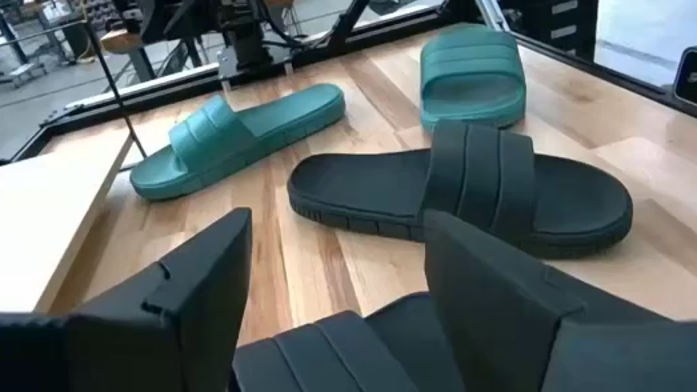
Measured sideways from the fingers, the position of the black slide seen at (540, 199) is 0.151 metres right.
Taken left-right from the claw, the ribbed strap seen at (212, 136) is located 0.108 metres left.
Straight-line range from the fingertips to the black strap seen at (479, 187): 0.205 metres.
